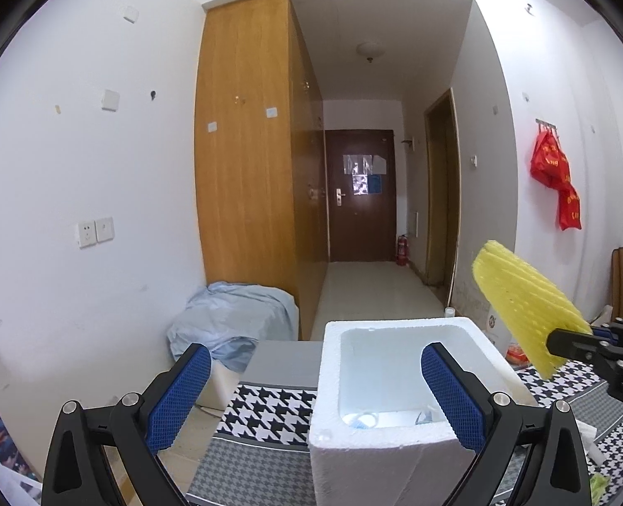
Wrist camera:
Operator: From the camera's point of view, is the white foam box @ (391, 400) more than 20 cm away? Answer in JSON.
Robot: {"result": true}
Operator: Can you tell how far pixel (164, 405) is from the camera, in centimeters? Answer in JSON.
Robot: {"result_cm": 6}
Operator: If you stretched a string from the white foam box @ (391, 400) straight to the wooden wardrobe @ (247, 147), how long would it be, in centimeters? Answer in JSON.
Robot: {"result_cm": 136}
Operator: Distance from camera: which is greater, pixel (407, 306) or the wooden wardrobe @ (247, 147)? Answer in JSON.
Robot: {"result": "pixel (407, 306)"}
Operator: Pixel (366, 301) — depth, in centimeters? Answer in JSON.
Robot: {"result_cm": 246}
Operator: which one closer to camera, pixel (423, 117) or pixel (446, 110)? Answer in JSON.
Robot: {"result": "pixel (446, 110)"}
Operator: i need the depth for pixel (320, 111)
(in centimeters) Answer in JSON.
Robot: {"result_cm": 305}
